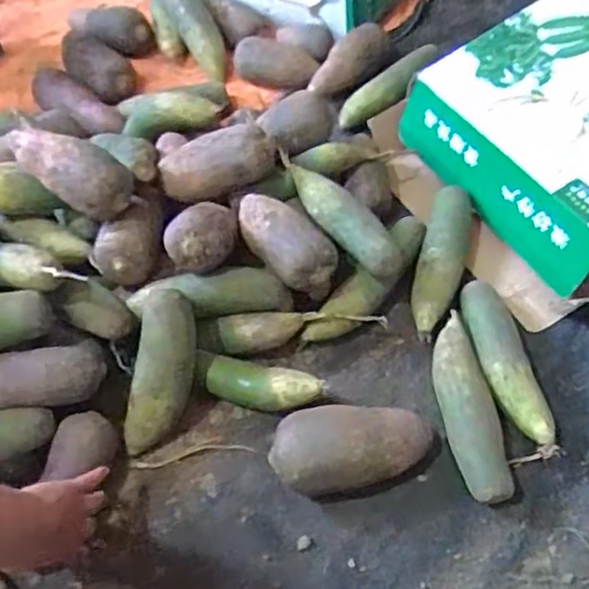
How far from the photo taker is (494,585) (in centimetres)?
63.2

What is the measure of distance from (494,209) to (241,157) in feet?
1.046

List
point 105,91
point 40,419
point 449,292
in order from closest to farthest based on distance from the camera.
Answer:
point 40,419
point 449,292
point 105,91

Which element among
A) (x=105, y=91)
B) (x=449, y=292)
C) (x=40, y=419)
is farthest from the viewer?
(x=105, y=91)

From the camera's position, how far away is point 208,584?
67.1 centimetres

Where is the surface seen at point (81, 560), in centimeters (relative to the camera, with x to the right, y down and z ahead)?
(-22.2, 27.9, 69.8)

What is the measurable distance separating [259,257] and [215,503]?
11.17 inches

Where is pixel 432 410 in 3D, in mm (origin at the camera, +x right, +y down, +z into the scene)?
(159, 133, 750)

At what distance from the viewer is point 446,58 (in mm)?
859

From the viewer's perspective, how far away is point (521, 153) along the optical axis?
0.781 m

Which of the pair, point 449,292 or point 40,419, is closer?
point 40,419

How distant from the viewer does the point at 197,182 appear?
81.6 cm

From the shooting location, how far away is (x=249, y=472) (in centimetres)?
72.3

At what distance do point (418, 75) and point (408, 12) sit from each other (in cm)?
28.3

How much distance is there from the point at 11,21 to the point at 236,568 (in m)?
0.996

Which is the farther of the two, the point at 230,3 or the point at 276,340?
the point at 230,3

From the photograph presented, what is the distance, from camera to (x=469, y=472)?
0.651 metres

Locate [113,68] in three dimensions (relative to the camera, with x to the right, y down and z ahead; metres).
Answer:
(-0.273, -0.341, 1.024)

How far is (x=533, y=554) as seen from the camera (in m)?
0.640

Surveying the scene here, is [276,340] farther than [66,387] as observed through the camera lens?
Yes

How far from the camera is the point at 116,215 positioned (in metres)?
0.766

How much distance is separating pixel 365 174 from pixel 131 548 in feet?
1.727

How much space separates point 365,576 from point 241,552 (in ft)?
0.426
